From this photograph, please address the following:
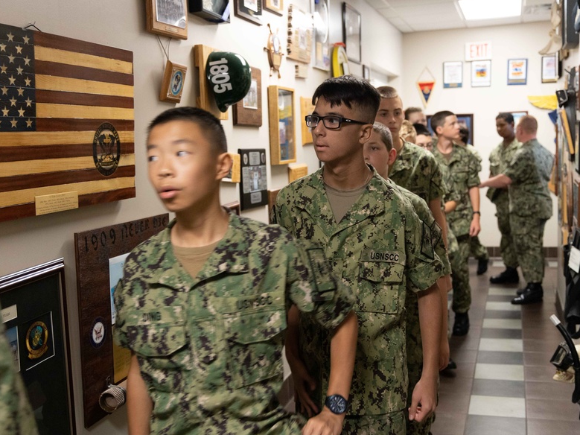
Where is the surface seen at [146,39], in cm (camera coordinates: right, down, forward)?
(-50, -62, 243)

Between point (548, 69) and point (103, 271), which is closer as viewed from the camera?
point (103, 271)

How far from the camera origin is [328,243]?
6.83ft

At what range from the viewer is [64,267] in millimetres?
1983

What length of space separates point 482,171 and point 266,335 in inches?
312

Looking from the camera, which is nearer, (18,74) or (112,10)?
(18,74)

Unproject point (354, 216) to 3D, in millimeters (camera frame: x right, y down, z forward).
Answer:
(194, -3, 2071)

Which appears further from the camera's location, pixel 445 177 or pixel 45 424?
pixel 445 177

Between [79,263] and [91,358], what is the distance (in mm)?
315

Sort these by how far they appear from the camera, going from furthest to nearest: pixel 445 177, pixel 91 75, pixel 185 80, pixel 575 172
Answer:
pixel 445 177 > pixel 575 172 > pixel 185 80 > pixel 91 75

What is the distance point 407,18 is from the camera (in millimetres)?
7774

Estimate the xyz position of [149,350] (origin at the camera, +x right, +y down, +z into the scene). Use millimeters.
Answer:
(-278, 263, 1362)

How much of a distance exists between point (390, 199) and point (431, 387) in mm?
576

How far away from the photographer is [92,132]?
2.05 m

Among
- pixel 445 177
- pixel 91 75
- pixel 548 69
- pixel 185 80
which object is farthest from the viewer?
pixel 548 69

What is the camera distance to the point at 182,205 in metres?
1.34

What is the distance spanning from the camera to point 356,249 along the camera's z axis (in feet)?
6.77

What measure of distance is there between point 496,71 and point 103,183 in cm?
759

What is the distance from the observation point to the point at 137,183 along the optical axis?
7.89 ft

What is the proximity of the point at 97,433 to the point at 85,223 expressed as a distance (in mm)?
676

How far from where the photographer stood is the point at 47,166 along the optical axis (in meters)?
1.86

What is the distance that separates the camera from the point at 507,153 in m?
6.88

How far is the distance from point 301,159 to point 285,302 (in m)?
2.99
